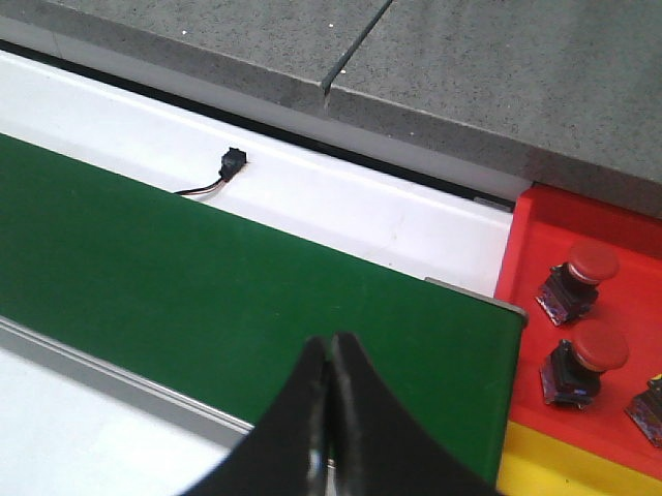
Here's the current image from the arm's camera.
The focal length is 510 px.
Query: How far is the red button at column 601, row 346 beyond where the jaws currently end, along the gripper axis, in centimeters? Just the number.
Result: 20.2
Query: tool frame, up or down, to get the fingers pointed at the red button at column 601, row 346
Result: down
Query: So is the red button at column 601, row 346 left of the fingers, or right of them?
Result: right
